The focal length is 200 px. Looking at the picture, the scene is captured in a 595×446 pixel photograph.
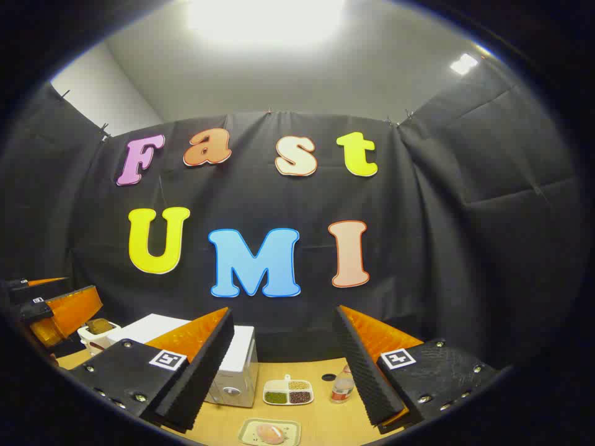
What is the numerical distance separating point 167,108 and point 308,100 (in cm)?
174.9

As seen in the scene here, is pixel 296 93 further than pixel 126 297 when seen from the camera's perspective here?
Yes

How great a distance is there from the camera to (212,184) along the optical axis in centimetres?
73.1

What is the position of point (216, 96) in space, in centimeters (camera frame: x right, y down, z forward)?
(-89.0, -165.9, 168.2)

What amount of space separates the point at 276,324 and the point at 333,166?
30.02 inches

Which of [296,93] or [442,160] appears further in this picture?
[296,93]

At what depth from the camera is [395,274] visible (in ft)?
2.354

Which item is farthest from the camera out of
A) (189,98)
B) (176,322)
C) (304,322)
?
(189,98)

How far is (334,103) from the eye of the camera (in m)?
1.905

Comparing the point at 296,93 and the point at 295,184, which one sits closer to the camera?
the point at 295,184

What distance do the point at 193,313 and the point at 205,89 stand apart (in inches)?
93.54

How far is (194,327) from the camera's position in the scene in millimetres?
100

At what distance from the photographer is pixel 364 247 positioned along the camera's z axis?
2.435 feet

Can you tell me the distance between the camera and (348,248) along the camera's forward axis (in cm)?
73.4

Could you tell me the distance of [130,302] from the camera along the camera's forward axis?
0.556 m

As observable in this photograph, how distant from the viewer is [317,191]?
783 mm

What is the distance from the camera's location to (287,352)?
2.004ft

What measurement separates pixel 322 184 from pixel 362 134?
0.445 metres

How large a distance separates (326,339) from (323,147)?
3.065 ft

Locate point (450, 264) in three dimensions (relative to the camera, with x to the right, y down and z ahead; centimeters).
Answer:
(61.4, 18.2, 59.5)

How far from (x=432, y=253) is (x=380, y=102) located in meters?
2.151

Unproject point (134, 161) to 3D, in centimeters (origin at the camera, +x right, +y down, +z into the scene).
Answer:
(-80.7, -36.1, 68.6)

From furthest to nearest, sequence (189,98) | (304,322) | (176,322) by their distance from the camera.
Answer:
(189,98) > (304,322) > (176,322)
